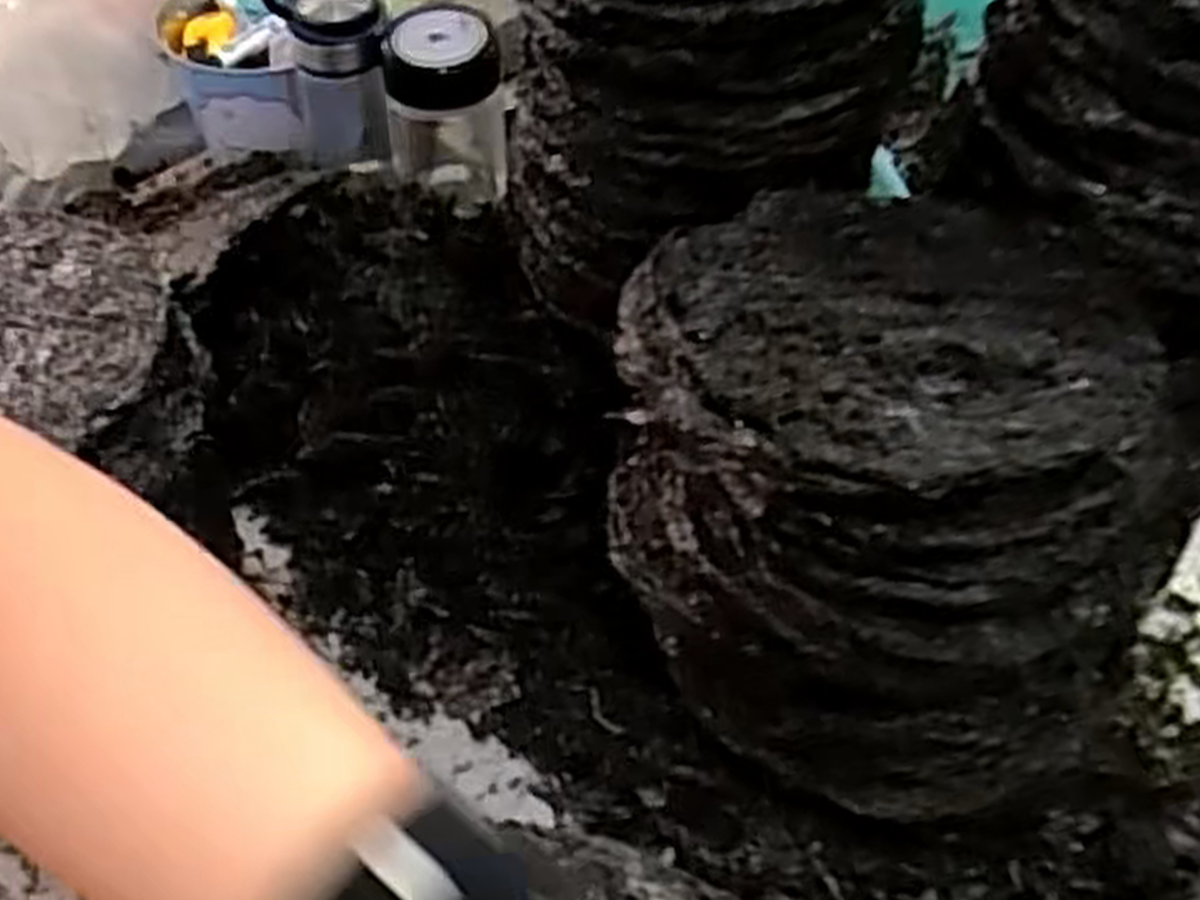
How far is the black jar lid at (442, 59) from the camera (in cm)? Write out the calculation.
Endpoints: (382, 59), (501, 59)
Actual span: about 7.6 cm
Span in pixels = 501 - 382 = 119 px
Focal length: about 1210 px
Depth = focal length * actual span / span in pixels = 1210 * 7.6 / 119 = 77.3 cm
